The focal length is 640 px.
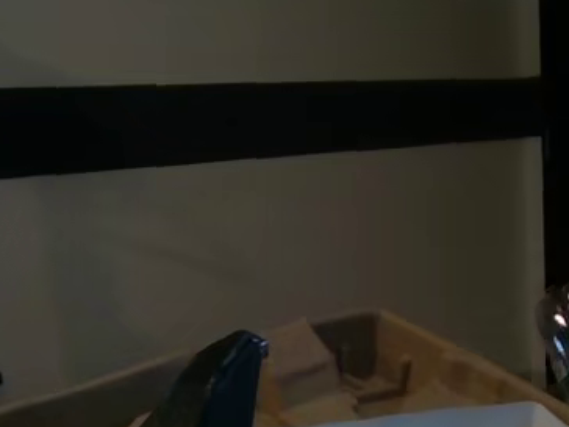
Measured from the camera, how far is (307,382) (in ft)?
1.178

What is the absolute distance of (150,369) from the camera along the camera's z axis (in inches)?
13.12

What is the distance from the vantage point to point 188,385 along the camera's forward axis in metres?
0.086

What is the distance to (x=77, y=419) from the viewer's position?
307 mm

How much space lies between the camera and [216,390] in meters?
0.085

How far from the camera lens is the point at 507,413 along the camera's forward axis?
25.6cm

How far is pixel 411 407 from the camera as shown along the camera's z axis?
353mm

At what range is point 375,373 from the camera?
412 millimetres

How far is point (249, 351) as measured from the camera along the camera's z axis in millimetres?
99
